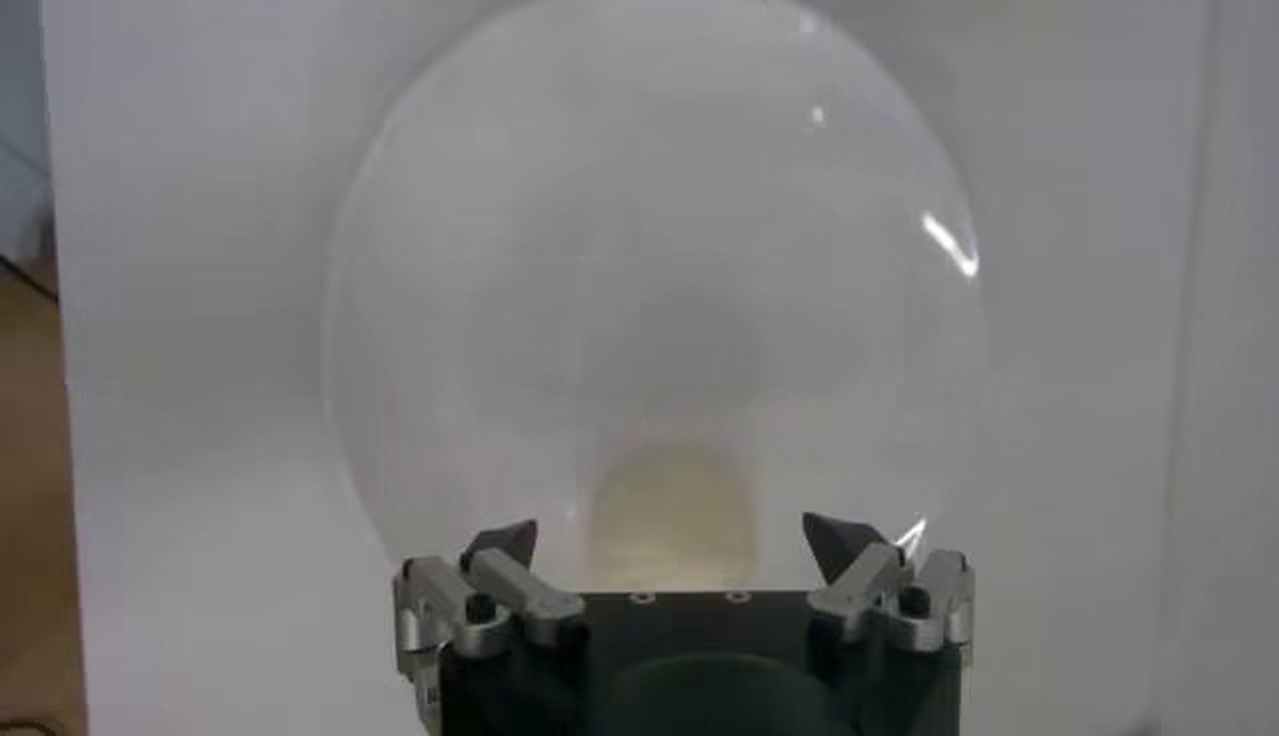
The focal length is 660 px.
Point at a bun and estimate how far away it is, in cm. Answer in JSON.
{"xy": [674, 511], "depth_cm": 31.9}
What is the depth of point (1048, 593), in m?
0.40
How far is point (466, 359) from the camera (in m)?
0.28
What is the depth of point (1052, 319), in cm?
38.4
